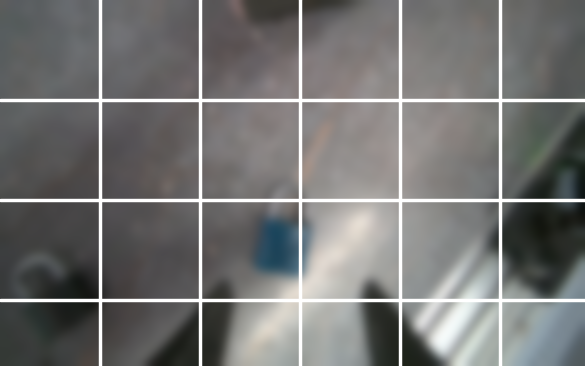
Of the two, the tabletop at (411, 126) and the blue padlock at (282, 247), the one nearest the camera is the blue padlock.
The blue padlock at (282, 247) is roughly 1.4 inches across.
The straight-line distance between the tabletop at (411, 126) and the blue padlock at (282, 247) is 5.8 inches.
